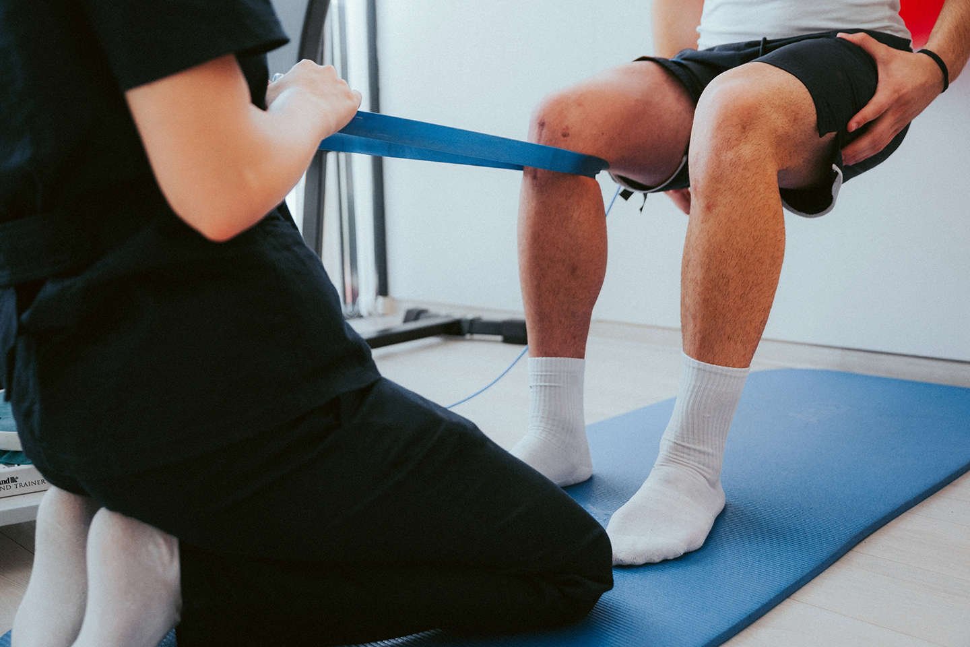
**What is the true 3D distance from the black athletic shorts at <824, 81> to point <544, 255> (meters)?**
0.367m.

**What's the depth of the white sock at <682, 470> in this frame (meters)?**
1.102m.

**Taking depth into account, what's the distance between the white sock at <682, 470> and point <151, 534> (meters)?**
0.554m.

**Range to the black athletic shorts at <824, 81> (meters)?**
1.127m.

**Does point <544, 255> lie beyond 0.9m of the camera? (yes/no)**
Yes.

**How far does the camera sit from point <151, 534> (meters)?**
0.803m.

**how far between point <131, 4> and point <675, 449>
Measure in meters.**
0.710m.

